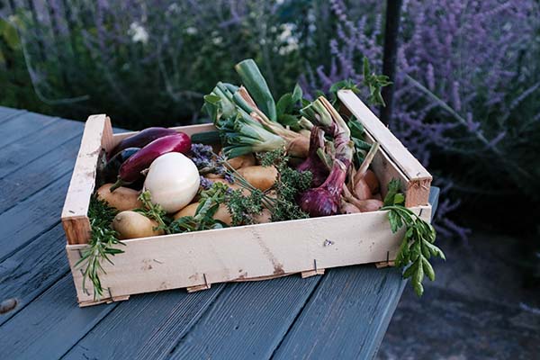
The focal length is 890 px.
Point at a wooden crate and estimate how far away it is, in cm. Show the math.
Location: (240, 241)
Edges: (67, 247), (429, 206)
Size in pixels = √((429 - 67)² + (247 - 206)²) = 364 px
Physical size ≈ 47.3 cm
Distance from the camera = focal length · physical size / size in pixels = 890 · 47.3 / 364 = 115.7 cm
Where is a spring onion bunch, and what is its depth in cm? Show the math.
Location: (250, 116)
Edges: (218, 83), (298, 157)
Size in pixels = √((298 - 218)² + (157 - 83)²) = 109 px
Physical size ≈ 16.1 cm
Distance from the camera = focal length · physical size / size in pixels = 890 · 16.1 / 109 = 131.5 cm
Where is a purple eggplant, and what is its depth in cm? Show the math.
Location: (150, 156)
Edges: (111, 186), (186, 134)
Size in pixels = √((186 - 111)² + (186 - 134)²) = 91 px
Physical size ≈ 12.7 cm
Distance from the camera = focal length · physical size / size in pixels = 890 · 12.7 / 91 = 124.2 cm
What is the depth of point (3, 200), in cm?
143.8
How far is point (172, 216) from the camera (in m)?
1.200
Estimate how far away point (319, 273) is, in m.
1.185
